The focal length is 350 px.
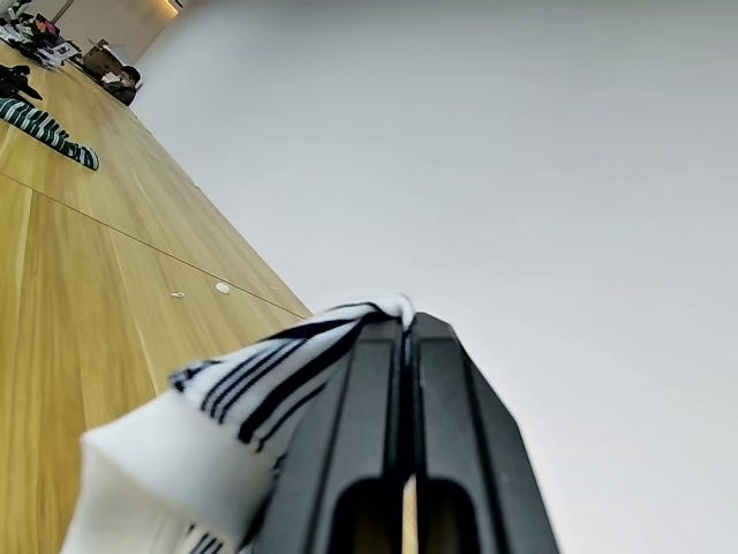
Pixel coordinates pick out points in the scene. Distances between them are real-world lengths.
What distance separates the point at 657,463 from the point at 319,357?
0.574 meters

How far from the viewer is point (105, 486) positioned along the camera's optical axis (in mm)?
85

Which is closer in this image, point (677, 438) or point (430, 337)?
point (430, 337)

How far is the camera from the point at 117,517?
3.43 inches

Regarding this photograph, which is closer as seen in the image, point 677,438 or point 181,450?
point 181,450

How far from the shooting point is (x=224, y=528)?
0.274 feet

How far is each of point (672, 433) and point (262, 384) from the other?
0.588 m

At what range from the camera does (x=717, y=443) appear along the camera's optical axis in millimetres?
434

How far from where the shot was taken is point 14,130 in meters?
0.608

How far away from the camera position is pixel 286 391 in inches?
3.34

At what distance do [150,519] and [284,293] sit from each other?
764 mm

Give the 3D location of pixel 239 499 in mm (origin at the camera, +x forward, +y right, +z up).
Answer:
(84, -32, -49)

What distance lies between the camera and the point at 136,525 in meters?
0.087

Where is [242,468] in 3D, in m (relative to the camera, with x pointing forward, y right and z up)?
(0.085, -0.032, -0.041)

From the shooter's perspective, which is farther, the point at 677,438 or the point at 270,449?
the point at 677,438

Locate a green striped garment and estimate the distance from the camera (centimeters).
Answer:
[46,132], 66.9 centimeters

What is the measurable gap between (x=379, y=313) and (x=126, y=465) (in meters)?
0.070

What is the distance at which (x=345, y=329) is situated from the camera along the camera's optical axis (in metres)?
0.087
